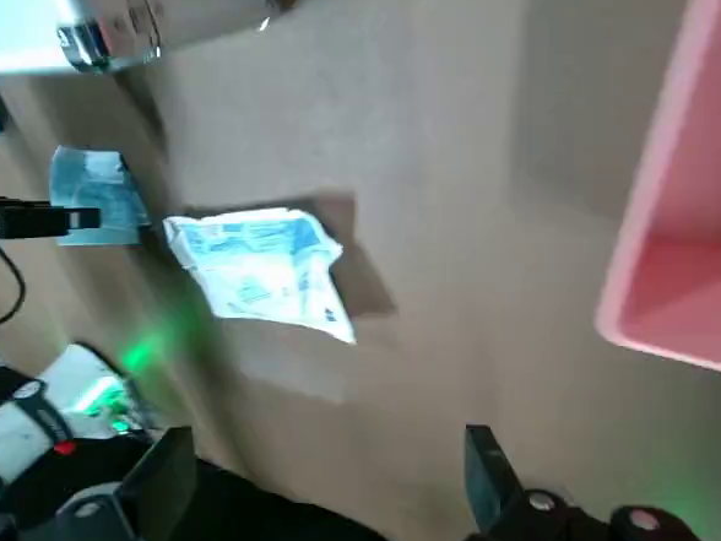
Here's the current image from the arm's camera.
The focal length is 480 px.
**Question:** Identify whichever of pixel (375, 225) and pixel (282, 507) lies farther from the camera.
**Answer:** Pixel (282, 507).

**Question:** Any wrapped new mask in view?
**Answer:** Yes.

